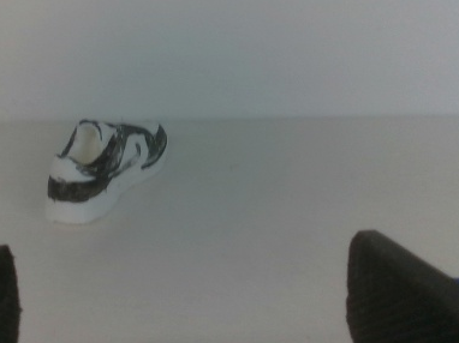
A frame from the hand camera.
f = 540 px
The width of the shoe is 81 mm.
